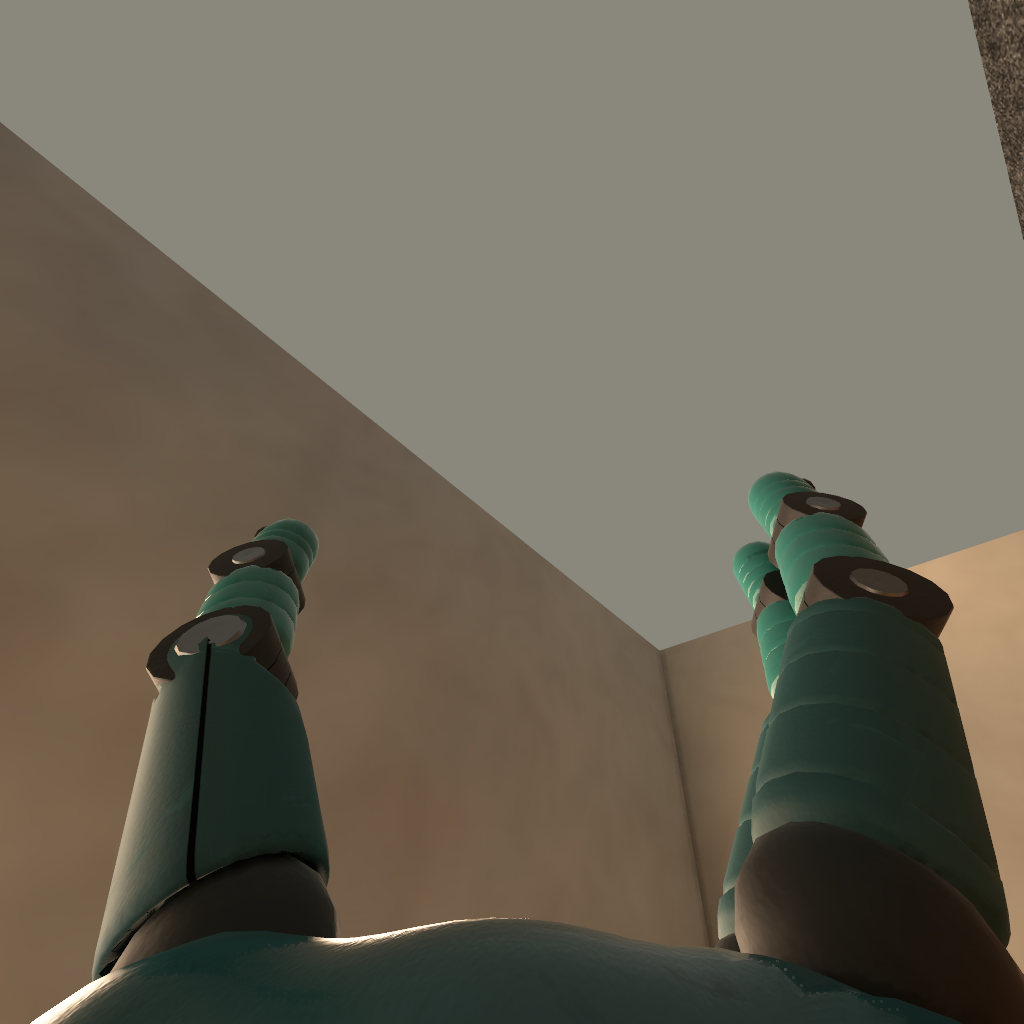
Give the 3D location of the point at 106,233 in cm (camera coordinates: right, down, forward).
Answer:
(-149.9, -102.9, 149.9)

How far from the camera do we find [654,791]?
2200 millimetres

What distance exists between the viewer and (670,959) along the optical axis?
30mm

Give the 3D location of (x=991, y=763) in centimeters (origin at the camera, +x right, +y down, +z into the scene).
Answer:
(195.3, 102.4, 165.2)

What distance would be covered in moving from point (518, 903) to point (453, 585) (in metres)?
1.148

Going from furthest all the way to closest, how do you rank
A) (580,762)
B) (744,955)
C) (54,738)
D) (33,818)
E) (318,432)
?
(580,762), (318,432), (54,738), (33,818), (744,955)

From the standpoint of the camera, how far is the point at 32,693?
86.1cm

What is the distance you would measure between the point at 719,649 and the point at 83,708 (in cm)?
303.5

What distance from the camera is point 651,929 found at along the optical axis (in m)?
1.729

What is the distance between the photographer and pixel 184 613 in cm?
111.3

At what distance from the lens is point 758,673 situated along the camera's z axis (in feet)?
8.146

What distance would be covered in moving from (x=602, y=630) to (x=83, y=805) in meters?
2.323

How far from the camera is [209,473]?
4.406ft

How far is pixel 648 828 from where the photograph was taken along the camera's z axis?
202.3cm

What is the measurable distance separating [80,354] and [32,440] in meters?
0.351

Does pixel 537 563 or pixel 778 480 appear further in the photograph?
pixel 537 563

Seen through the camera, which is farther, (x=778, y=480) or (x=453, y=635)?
(x=453, y=635)

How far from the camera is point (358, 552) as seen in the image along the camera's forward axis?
63.13 inches

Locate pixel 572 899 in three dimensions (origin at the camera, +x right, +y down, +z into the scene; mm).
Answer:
(228, 1463, 1531)

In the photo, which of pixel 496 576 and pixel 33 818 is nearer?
pixel 33 818

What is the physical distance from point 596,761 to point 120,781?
1799 millimetres

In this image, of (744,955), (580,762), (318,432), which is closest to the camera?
(744,955)

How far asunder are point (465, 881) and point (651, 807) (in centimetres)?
125.8
